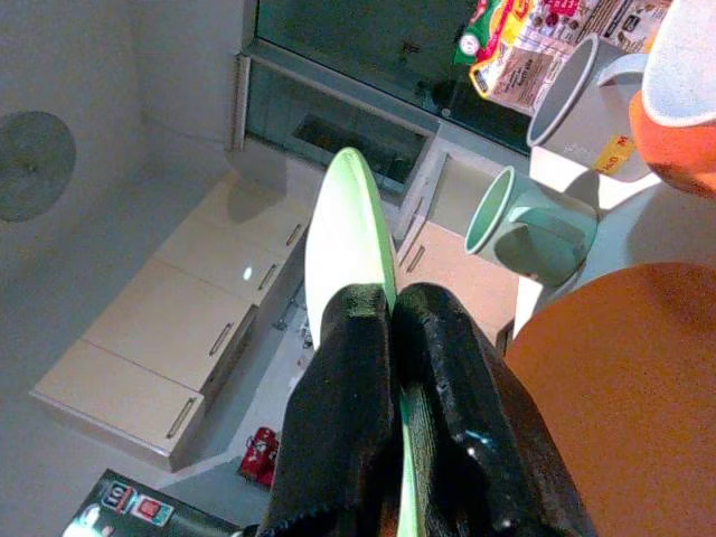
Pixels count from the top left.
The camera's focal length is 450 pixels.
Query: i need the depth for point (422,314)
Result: 78 mm
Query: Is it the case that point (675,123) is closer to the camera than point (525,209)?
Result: yes
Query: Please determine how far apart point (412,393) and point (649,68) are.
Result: 234 mm
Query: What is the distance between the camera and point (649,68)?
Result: 222 mm
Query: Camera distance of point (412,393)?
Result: 73 mm
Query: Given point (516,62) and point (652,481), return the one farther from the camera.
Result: point (516,62)
